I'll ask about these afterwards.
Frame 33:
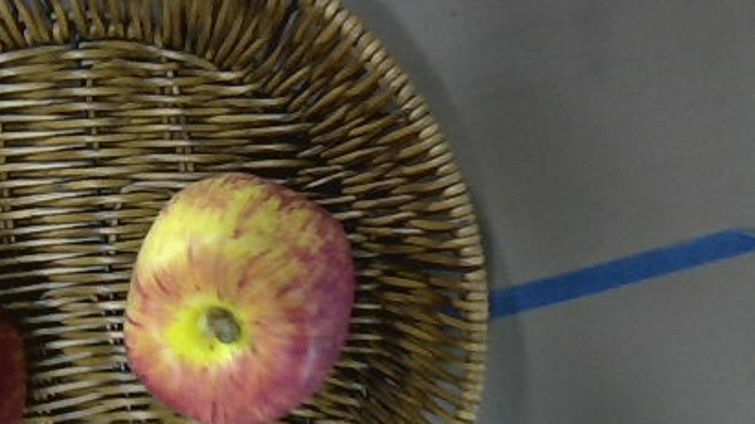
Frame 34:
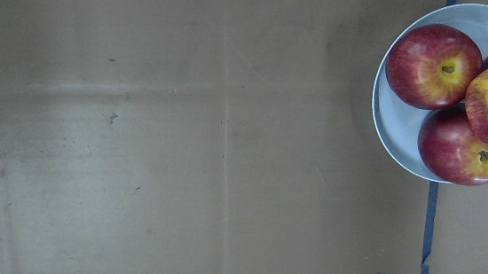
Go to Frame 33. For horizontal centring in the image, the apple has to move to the right.
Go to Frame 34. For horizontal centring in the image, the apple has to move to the left.
